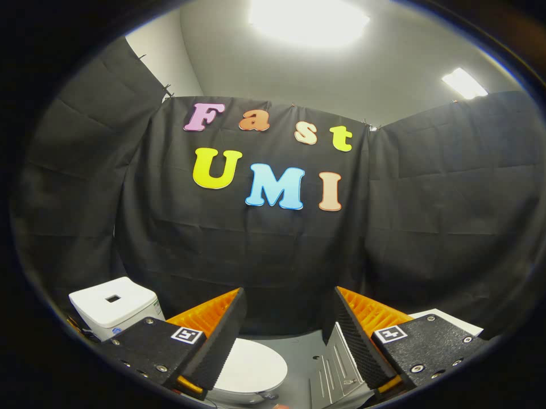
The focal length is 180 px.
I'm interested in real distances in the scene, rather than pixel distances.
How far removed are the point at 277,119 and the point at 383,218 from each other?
1100mm

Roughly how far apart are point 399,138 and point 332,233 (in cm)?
89.5

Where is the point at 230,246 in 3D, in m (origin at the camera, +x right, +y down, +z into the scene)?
(-0.256, 0.281, 1.045)

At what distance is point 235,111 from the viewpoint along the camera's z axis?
4.012 feet

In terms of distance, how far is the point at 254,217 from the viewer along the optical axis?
108.2 cm

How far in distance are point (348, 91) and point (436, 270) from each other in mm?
2548

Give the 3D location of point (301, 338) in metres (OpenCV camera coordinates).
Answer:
(0.189, 1.289, 1.114)

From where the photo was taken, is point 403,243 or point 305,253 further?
point 305,253

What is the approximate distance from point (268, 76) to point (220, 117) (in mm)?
1492

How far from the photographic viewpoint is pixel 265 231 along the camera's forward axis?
1081 mm

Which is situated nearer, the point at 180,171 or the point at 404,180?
the point at 404,180

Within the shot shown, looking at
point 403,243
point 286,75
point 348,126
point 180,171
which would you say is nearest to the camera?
point 403,243

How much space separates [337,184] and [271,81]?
80.90 inches

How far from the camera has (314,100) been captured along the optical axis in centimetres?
219.9

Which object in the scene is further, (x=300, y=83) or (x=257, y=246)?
(x=300, y=83)

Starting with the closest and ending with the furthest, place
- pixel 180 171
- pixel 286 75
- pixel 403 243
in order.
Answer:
pixel 403 243
pixel 180 171
pixel 286 75

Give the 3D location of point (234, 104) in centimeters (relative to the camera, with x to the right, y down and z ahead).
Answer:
(-33.7, -90.9, 123.4)

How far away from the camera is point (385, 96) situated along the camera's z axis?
1725 millimetres

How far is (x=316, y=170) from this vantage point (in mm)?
1194

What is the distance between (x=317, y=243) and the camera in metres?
1.111

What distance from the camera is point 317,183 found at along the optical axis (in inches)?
46.23

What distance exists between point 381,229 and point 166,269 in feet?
4.464

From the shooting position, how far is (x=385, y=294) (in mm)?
775
